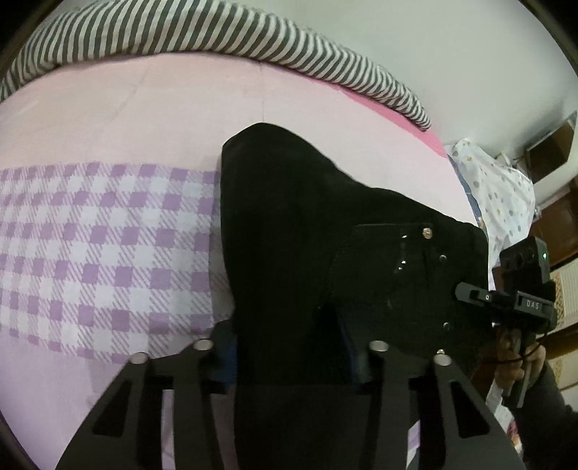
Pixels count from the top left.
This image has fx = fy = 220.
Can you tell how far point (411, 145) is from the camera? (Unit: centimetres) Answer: I'd estimate 38.1 centimetres.
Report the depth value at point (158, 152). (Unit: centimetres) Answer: Somewhere near 14.6 centimetres.
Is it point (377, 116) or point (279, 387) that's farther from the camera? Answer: point (377, 116)
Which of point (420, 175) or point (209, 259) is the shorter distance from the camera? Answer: Point (209, 259) is in front.
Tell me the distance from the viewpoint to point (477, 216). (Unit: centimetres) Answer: 58.9 centimetres.
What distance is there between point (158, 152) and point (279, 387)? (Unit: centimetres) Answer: Just about 18.1 centimetres.
